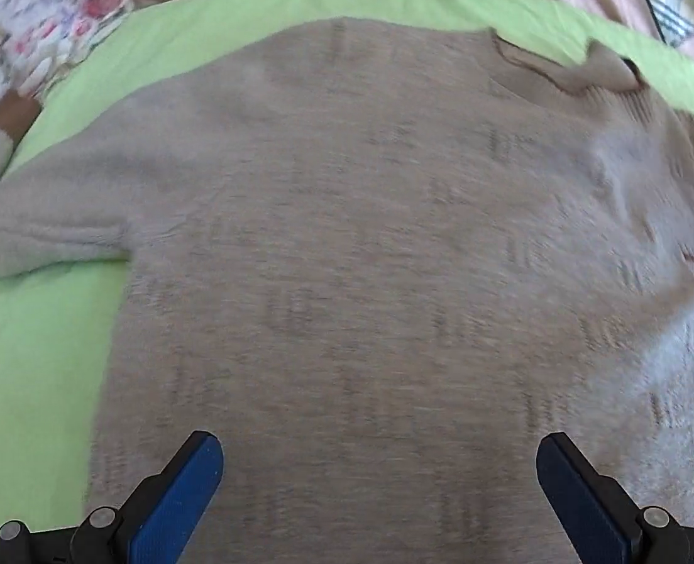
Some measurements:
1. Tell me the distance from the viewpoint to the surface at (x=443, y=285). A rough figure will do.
15cm
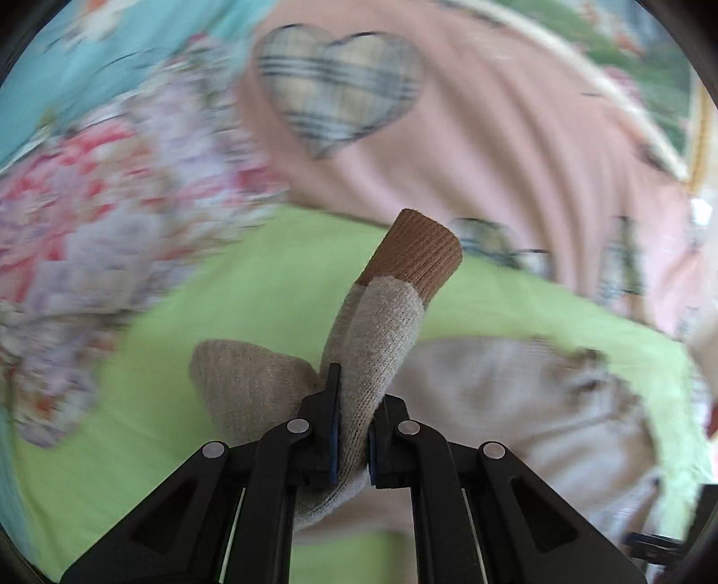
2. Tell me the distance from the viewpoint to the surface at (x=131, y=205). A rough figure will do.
17cm
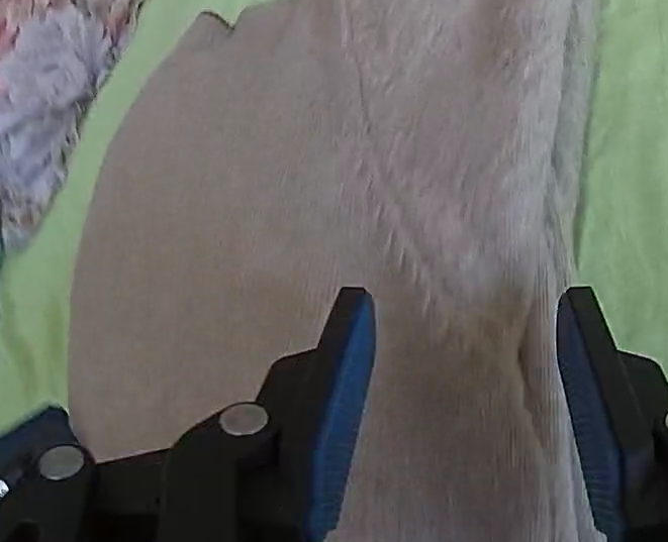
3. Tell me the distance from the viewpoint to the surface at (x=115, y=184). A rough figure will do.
26cm
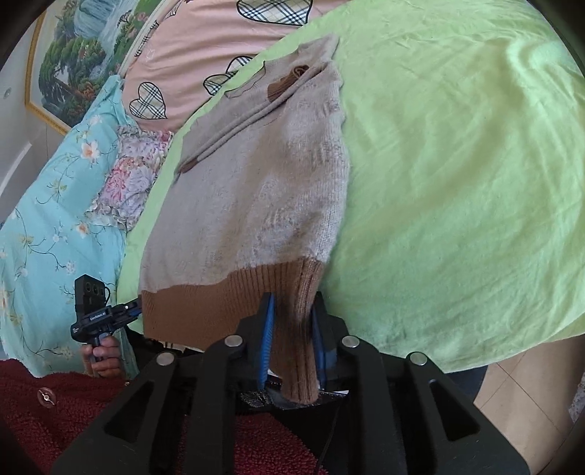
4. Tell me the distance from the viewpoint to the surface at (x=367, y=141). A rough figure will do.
13cm
